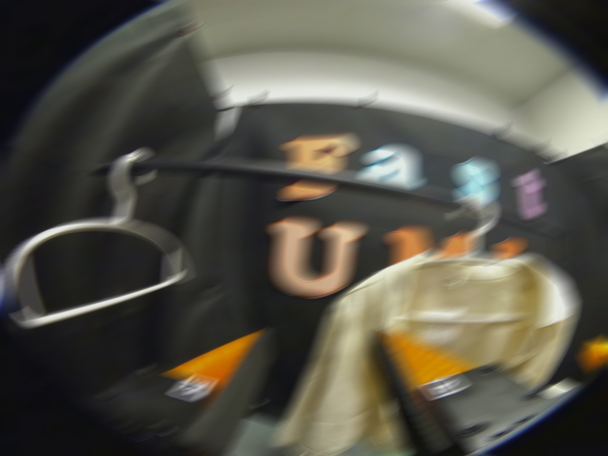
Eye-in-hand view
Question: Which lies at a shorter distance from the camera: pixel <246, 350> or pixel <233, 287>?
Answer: Pixel <246, 350>

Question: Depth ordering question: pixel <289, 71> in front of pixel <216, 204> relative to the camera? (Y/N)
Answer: N

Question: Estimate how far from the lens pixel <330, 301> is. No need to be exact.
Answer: 84 cm

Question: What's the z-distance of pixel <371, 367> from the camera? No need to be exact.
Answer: 25 cm

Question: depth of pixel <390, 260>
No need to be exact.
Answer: 79 cm

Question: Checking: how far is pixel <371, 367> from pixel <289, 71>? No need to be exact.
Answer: 165 cm

